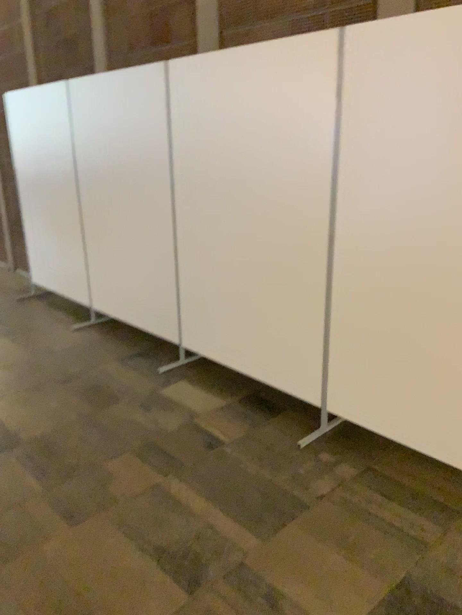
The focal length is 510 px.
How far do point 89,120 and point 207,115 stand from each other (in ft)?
4.26

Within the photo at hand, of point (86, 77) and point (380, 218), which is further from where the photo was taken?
point (86, 77)

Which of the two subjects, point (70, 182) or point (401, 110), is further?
point (70, 182)

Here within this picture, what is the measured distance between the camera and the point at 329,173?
2.34 metres

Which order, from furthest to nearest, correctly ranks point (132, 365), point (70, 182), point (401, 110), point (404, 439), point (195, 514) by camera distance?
point (70, 182) → point (132, 365) → point (404, 439) → point (195, 514) → point (401, 110)

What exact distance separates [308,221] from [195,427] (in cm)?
126

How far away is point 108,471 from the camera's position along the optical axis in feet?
8.07

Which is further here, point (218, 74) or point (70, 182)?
point (70, 182)

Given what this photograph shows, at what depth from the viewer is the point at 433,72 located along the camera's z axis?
1.91 meters

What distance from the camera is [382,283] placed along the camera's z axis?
2270 millimetres

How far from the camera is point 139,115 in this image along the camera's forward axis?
10.8 ft

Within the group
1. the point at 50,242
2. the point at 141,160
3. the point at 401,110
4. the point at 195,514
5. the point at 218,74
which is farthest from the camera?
the point at 50,242

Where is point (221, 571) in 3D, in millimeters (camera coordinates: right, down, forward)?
(-39, 973, 1879)

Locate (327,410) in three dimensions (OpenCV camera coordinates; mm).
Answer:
(497, 549, 2686)

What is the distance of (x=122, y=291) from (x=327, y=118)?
2.20 metres

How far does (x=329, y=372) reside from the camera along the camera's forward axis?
2.61 m

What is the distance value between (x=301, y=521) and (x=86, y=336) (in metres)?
2.57

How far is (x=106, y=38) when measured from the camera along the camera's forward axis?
3771 millimetres

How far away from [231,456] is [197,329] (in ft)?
3.37

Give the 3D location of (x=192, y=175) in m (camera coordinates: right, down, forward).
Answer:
(-0.23, -0.78, 3.06)

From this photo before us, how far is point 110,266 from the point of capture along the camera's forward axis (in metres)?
4.00

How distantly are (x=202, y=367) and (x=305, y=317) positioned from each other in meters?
1.11

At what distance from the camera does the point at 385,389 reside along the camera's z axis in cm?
238
